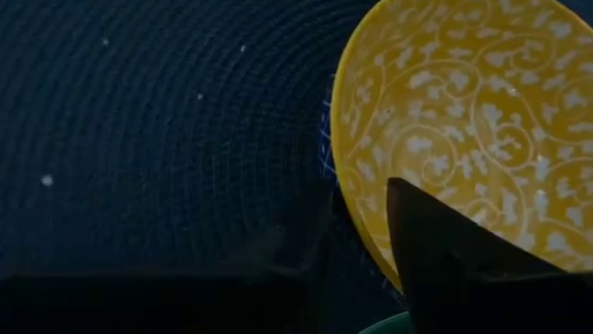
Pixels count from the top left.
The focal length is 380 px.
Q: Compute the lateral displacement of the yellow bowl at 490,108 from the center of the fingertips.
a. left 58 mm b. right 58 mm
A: b
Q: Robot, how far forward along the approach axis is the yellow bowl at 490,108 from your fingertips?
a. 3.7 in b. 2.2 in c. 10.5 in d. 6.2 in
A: b
